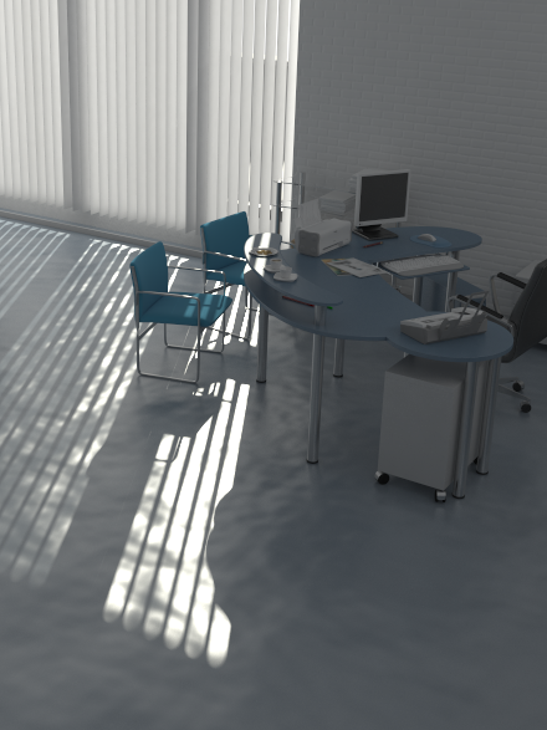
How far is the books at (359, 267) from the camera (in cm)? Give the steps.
Endpoints: (327, 260), (384, 273)
Physical size: about 33.2 cm
Apparent size = sqrt((384 - 327)^2 + (273 - 260)^2) = 58 px
Focal length: about 1100 px
Depth = focal length * physical size / apparent size = 1100 * 33.2 / 58 = 629.7 cm
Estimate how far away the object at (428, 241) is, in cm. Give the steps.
Endpoints: (414, 235), (450, 245)
Physical size: about 23.2 cm
Apparent size = sqrt((450 - 414)^2 + (245 - 235)^2) = 37 px
Depth = focal length * physical size / apparent size = 1100 * 23.2 / 37 = 689.7 cm
